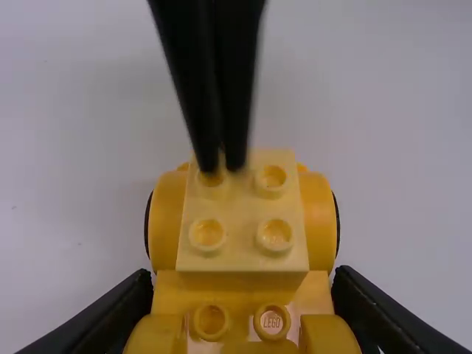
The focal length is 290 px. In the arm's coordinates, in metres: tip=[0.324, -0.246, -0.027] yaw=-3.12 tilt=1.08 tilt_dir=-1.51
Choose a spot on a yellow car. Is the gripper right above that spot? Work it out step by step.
Yellow car: pixel (245, 222)
Going straight down, the gripper lands at: (243, 284)
Gap right in the picture: about 0.002 m
Gap up in the picture: about 0.007 m
Picture right, in the arm's axes = (cos(yaw), sin(yaw)) = (cos(-3.12), sin(-3.12)) = (-1.000, -0.022)
Picture up, in the arm's axes = (-sin(yaw), cos(yaw)) = (0.022, -1.000)
Move = gap right * picture right + gap up * picture up = 0.002 * (-1.000, -0.022) + 0.007 * (0.022, -1.000) = (-0.002, -0.007) m
Goal = tip + move = (0.324, -0.246) + (-0.002, -0.007) = (0.322, -0.253) m
Distance to move = sqrt((-0.002)^2 + (-0.007)^2) = 0.007 m
Lined up (within 0.02 m)? 0.007 < 0.02, so yes
